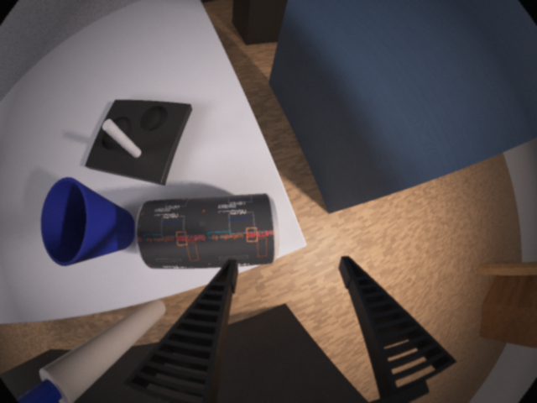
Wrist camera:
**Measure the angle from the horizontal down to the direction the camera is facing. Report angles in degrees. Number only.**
77

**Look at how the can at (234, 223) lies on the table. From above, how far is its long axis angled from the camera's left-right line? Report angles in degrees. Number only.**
5

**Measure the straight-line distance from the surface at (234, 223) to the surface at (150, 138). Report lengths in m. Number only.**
0.160

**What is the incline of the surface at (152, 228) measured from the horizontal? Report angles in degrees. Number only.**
6

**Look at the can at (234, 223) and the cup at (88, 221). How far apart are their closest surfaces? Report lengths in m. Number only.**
0.027

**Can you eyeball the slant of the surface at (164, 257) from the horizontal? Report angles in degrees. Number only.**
38

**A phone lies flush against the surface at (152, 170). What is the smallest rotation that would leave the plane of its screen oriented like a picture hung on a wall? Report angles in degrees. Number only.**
90

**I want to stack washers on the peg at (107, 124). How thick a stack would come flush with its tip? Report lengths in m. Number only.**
0.070

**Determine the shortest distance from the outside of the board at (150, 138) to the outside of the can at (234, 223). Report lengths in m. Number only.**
0.028

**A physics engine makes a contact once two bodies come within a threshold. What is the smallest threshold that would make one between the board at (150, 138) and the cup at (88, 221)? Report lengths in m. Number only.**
0.037

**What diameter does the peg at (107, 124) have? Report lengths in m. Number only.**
0.011

